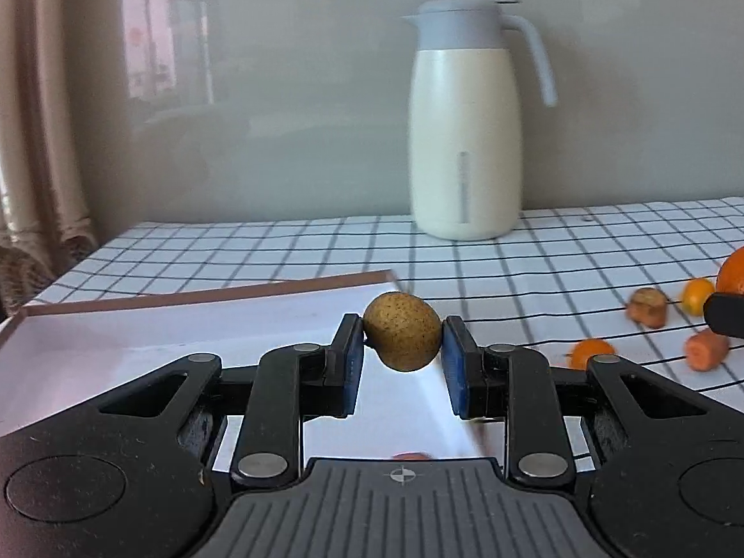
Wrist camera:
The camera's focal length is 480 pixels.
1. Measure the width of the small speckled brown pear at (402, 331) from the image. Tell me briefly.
0.027 m
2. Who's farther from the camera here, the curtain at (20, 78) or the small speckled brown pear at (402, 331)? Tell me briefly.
My answer is the curtain.
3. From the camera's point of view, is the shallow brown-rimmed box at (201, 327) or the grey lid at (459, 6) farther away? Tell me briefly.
The grey lid is the farther one.
